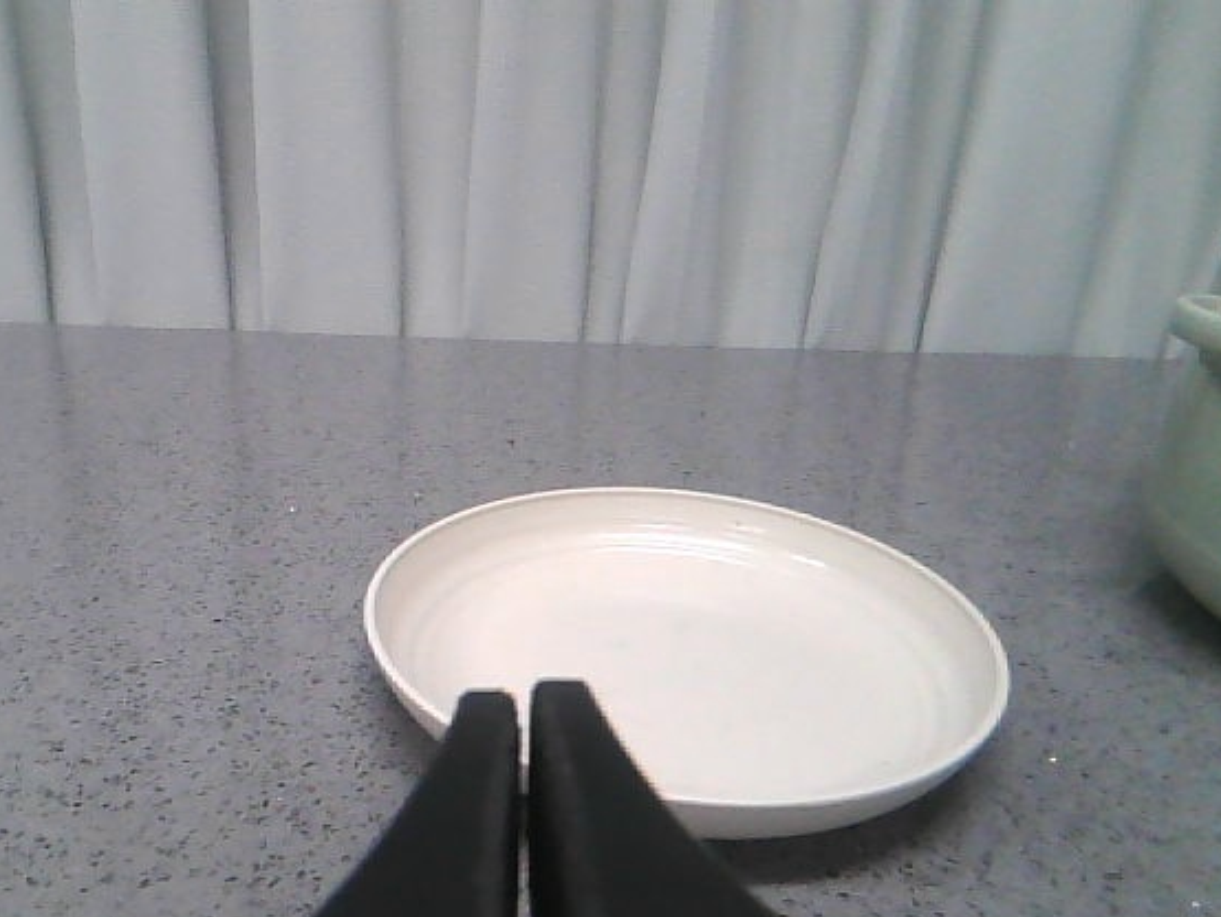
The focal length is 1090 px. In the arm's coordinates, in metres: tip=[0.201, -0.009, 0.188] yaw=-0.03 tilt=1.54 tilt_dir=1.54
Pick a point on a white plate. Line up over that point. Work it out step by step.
White plate: pixel (686, 649)
Going straight down, the gripper lands: below the image
Offset right in the image ≈ 0.068 m
Offset up in the image ≈ 0.217 m
Image right, in the arm's axes = (cos(yaw), sin(yaw)) = (cos(-0.03), sin(-0.03)) = (1.000, -0.030)
Image up, in the arm's axes = (-sin(yaw), cos(yaw)) = (0.030, 1.000)
Move = offset right * image right + offset up * image up = 0.068 * (1.000, -0.030) + 0.217 * (0.030, 1.000) = (0.075, 0.215) m
New position = tip + move = (0.201, -0.009) + (0.075, 0.215) = (0.276, 0.206) m
Distance to move = sqrt(0.075^2 + 0.215^2) = 0.228 m
Lined up before the move (within 0.02 m)? 0.228 >= 0.02, so no
